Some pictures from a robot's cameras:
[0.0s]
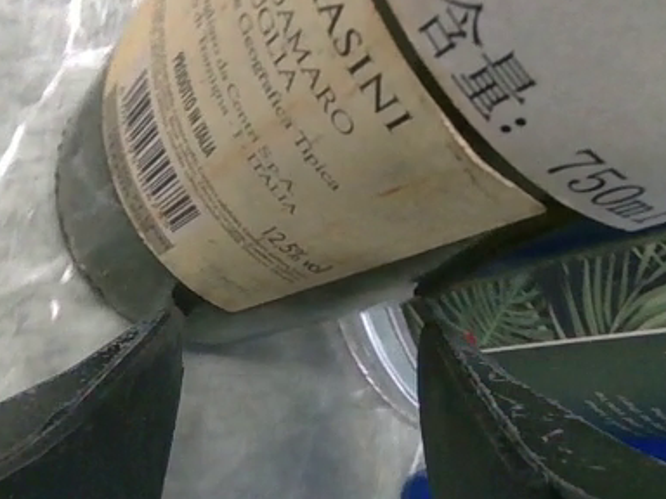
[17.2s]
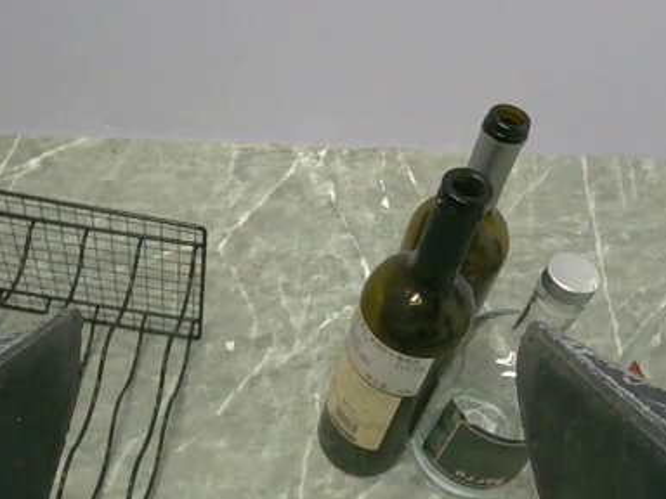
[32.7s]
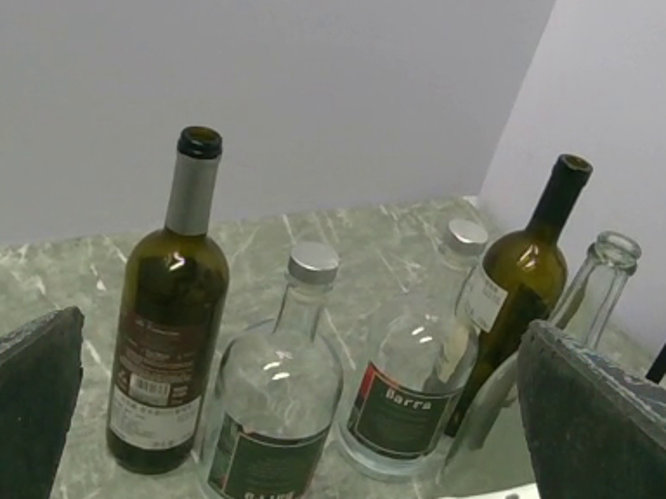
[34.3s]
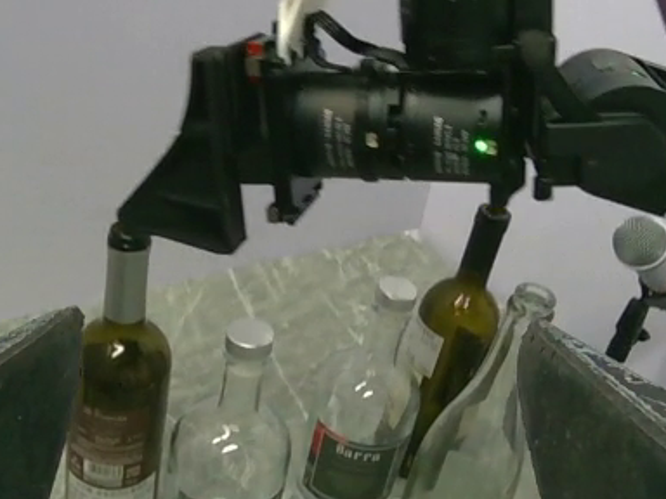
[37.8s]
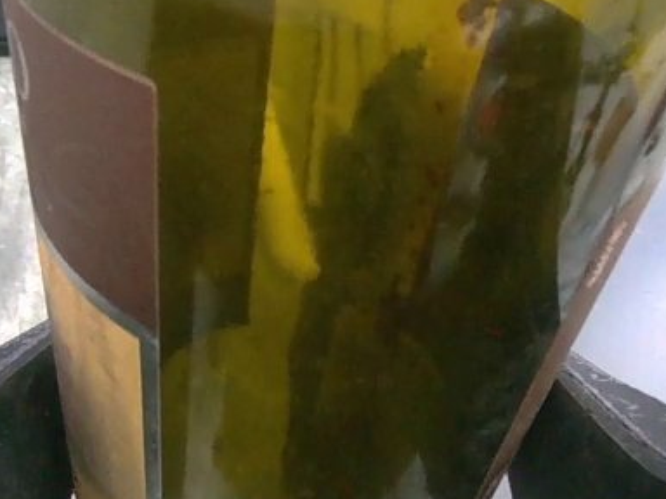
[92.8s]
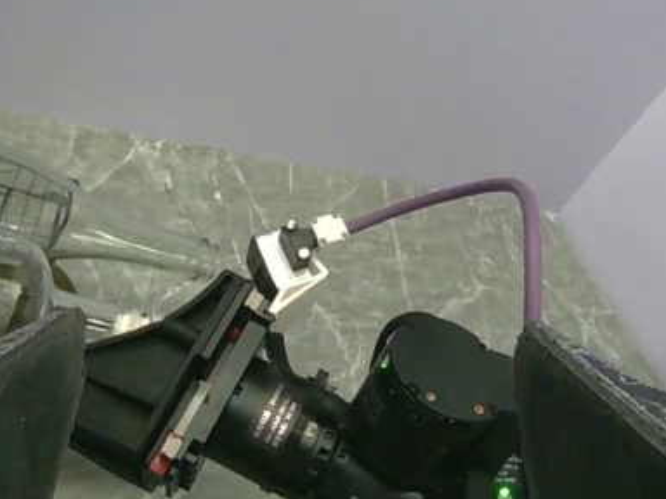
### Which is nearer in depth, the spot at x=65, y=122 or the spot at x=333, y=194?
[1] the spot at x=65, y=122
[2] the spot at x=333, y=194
1

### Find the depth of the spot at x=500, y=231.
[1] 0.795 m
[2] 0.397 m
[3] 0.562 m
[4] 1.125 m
4

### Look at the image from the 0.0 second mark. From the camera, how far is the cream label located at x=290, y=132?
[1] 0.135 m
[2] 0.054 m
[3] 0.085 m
3

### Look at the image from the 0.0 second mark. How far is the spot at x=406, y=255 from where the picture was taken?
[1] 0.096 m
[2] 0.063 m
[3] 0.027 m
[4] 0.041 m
1

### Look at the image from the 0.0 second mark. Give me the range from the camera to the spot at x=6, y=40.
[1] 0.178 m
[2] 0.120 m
1

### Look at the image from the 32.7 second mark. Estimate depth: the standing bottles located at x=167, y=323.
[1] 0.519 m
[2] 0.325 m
1

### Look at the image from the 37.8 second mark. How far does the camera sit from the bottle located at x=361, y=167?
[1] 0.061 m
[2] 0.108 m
1

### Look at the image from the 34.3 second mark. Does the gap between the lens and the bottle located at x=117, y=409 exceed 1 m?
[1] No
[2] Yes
1

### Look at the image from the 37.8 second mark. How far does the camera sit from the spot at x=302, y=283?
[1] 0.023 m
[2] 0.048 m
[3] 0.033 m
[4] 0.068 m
4

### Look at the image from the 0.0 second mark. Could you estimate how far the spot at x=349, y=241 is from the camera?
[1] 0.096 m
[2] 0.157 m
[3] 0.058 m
1

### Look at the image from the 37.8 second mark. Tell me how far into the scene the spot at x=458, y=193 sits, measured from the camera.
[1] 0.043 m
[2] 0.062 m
2

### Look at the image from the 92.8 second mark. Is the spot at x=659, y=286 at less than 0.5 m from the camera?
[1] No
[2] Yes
1

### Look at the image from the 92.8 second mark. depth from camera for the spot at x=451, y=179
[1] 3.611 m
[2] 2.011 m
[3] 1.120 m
3

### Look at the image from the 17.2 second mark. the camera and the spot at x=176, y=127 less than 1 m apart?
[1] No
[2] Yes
2

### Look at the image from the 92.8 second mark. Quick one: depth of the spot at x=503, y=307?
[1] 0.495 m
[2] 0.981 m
2

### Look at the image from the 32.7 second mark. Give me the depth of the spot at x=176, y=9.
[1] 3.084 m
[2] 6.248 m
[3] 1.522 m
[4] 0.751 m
4

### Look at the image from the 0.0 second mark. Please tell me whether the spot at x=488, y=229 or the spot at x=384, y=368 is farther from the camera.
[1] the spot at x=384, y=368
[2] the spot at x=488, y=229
1

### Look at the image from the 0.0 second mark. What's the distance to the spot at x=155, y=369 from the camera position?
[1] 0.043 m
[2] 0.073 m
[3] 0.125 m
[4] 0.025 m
3

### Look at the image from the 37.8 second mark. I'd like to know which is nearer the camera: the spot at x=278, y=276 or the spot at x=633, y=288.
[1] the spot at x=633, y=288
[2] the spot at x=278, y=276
2

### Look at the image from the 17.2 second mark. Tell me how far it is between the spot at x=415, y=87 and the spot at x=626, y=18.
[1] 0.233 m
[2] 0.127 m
1

